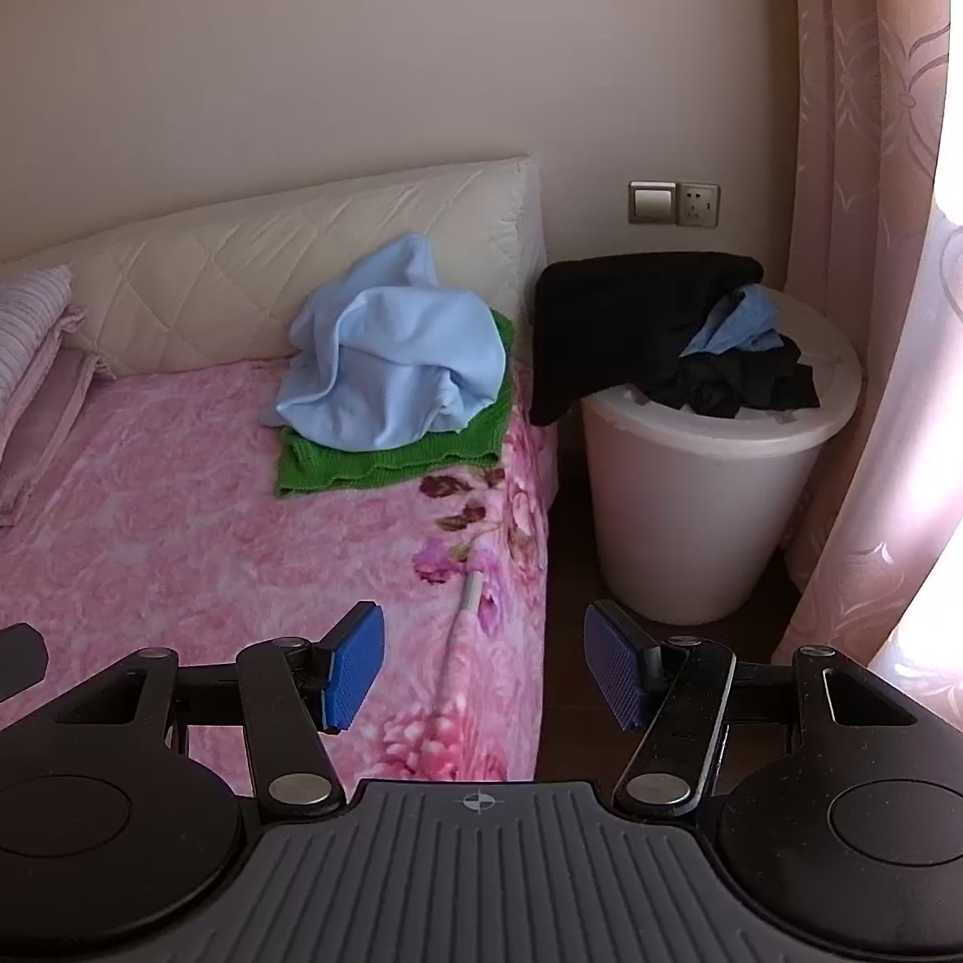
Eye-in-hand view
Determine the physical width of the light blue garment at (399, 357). About 30.3cm across.
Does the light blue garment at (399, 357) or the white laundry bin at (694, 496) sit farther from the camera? I'd go with the white laundry bin.
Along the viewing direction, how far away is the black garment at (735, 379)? 79.4cm or so.
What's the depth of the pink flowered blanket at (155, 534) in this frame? Around 82.2cm.
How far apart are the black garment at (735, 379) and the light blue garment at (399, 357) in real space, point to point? I get 45.9cm.
